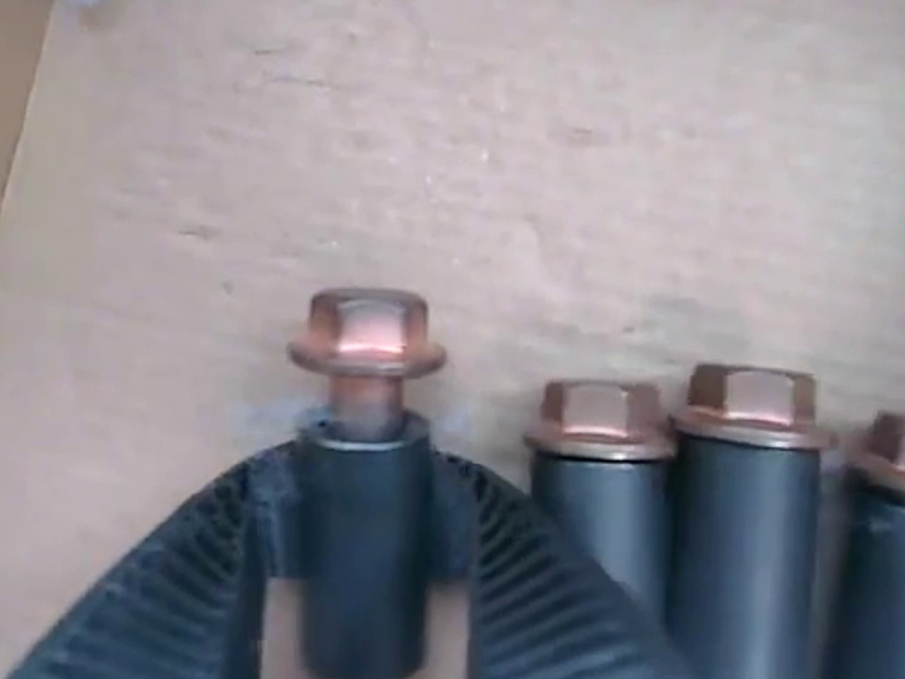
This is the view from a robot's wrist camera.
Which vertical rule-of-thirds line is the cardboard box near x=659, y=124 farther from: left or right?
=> left
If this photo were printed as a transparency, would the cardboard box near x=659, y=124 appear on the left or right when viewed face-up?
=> right
